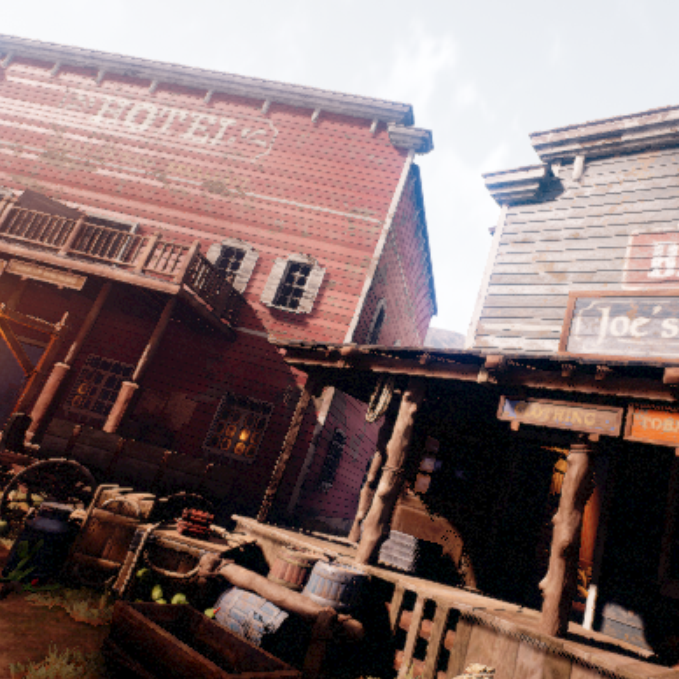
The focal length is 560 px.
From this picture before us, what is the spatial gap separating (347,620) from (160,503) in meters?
3.59

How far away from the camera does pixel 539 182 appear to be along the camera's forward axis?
970 centimetres

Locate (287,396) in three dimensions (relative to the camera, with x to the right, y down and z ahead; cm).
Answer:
(-122, 141, 1466)

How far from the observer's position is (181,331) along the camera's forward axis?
1591 cm

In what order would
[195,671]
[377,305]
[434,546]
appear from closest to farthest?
[195,671]
[434,546]
[377,305]

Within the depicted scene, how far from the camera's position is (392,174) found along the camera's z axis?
1618 cm

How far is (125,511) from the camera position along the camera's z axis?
698 cm

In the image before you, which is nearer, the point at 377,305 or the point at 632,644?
the point at 632,644

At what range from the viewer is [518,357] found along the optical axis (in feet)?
20.4

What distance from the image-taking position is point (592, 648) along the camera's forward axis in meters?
5.26

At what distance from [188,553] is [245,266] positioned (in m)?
10.6

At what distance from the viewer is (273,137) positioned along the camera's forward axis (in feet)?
57.3

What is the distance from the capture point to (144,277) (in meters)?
12.7

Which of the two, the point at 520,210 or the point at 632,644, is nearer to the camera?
the point at 632,644

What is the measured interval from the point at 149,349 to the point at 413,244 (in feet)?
32.7

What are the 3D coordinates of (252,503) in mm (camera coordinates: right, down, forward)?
(-1941, 3832, 13891)

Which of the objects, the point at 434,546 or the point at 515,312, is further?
the point at 515,312

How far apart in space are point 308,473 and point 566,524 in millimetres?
9232

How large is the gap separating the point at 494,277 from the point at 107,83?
16.0 m

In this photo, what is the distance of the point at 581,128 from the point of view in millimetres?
9382

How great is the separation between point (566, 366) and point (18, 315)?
29.6 feet

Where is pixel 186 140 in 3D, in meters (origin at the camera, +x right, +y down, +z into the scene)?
(-4.63, -6.22, 18.07)

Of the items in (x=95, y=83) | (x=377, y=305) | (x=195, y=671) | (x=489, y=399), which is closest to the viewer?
(x=195, y=671)
